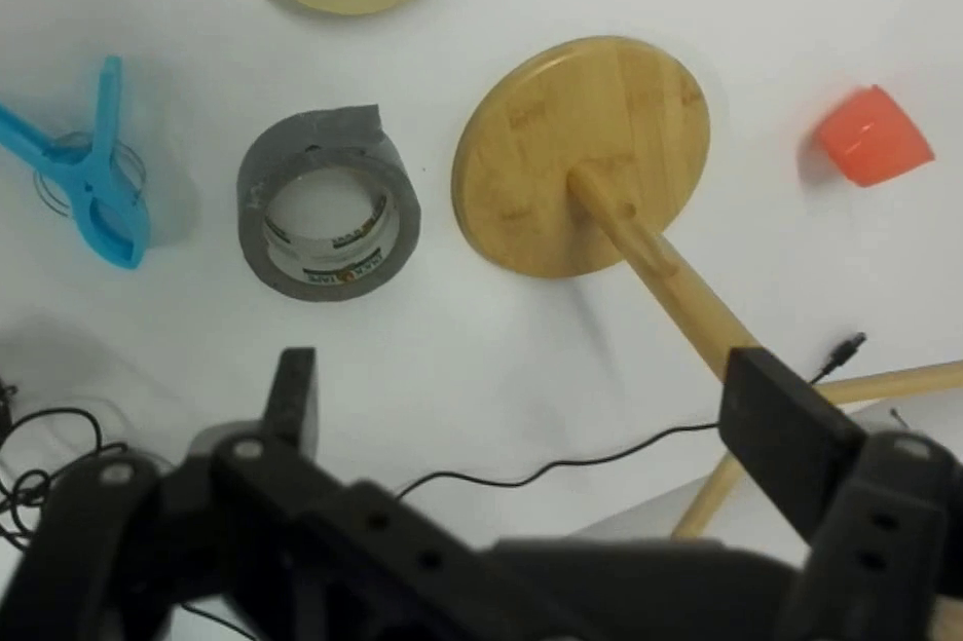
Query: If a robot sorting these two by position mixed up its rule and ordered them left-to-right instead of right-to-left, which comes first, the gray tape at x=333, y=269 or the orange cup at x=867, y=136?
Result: The gray tape.
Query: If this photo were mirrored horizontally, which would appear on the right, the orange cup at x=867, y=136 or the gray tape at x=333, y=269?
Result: The gray tape.
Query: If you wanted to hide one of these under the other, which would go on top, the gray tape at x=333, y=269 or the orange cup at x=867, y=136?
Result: The gray tape.
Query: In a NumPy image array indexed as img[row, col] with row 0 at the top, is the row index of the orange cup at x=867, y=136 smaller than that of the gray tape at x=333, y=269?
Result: Yes.
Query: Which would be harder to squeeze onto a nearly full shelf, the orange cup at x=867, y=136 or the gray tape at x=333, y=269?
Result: The gray tape.
